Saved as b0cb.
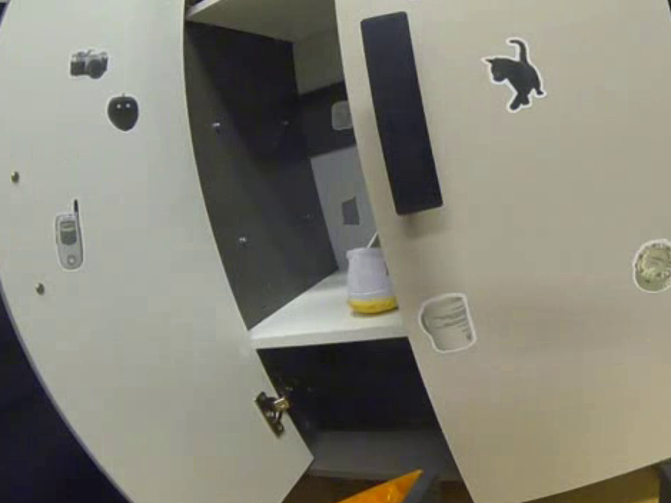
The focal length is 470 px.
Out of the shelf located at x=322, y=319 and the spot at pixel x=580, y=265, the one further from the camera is the shelf located at x=322, y=319.
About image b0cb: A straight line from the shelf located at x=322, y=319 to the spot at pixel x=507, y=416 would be 23.4cm long.
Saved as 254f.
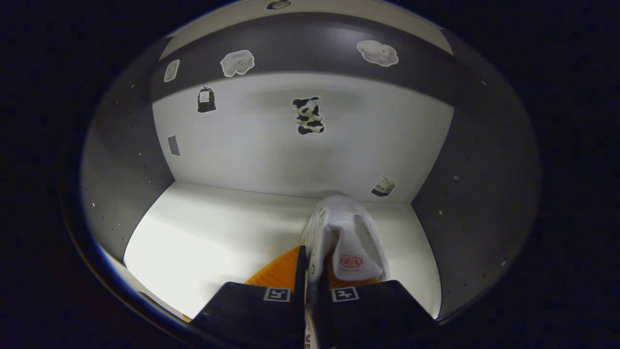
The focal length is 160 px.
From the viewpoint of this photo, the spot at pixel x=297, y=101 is 15.3cm away.
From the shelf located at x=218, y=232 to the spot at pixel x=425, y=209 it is 31.9cm.
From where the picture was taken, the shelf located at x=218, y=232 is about 17.6cm away.
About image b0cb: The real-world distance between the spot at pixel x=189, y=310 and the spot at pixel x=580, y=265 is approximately 37.2cm.
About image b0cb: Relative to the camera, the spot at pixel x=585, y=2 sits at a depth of 25.8cm.
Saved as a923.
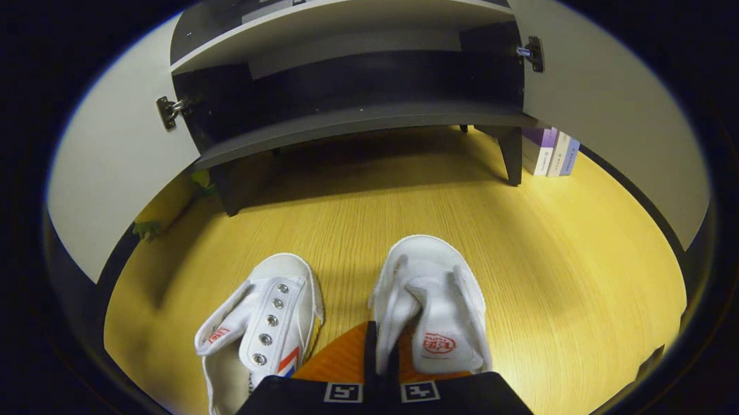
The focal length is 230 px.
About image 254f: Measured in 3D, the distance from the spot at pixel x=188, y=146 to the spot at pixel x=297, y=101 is 19.8cm.
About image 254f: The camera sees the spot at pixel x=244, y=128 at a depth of 17.7cm.
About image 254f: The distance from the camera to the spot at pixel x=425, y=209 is 19.6cm.
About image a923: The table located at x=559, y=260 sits 17.9cm from the camera.
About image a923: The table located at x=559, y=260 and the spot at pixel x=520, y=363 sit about 14.1cm from each other.
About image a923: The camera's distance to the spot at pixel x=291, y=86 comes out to 44.8cm.
